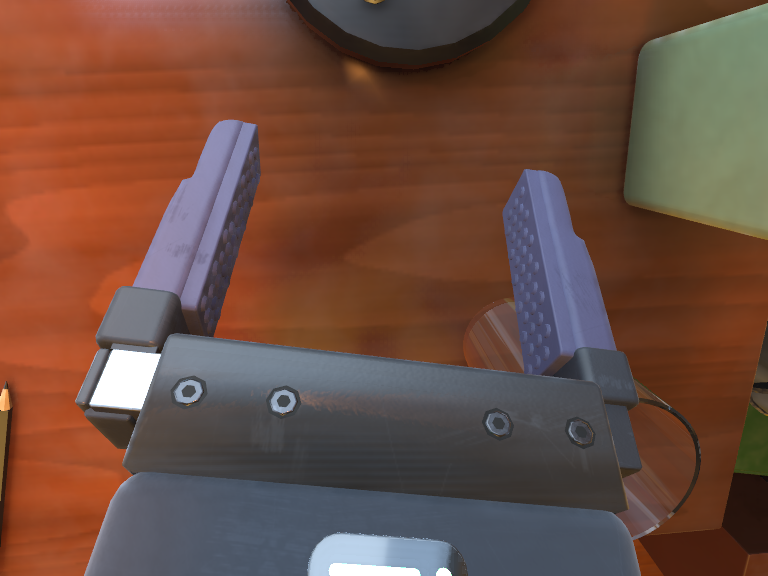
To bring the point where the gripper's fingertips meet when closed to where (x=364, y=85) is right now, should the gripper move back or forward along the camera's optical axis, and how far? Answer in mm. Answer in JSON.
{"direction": "forward", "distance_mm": 129}

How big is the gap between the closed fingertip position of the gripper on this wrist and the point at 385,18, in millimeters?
135

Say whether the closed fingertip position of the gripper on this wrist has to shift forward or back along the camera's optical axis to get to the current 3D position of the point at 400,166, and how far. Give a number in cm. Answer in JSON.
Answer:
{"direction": "forward", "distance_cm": 14.4}

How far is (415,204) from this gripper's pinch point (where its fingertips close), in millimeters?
153

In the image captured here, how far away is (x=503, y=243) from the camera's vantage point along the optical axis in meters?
0.288

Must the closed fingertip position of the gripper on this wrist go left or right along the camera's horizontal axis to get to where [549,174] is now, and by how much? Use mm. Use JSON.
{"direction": "right", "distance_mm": 42}

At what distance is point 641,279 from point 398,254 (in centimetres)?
15.8

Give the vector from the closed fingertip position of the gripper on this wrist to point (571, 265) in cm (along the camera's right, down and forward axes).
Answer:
(4.0, 2.7, -2.2)

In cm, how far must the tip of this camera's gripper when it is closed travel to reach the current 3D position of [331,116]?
15.1

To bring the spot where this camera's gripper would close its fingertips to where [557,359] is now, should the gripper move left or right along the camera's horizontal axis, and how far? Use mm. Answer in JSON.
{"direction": "right", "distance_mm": 33}

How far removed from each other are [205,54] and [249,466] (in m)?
0.248

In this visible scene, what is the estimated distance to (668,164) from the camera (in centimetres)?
23.8

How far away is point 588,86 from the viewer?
0.263 metres

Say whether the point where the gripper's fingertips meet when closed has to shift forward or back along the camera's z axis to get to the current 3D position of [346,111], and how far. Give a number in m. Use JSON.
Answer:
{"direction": "forward", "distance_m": 0.133}

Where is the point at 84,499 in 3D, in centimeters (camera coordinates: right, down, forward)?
(-20.9, 14.8, 32.7)

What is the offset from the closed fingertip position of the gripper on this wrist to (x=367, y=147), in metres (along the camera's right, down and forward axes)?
(-0.011, -0.048, 0.139)

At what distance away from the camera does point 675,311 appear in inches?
12.21

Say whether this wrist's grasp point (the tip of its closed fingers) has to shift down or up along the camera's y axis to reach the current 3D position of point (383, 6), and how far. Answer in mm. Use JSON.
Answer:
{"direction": "up", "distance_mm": 100}

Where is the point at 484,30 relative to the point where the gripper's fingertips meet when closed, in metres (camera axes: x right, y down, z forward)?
(0.047, -0.093, 0.100)

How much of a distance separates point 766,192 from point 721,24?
0.254ft
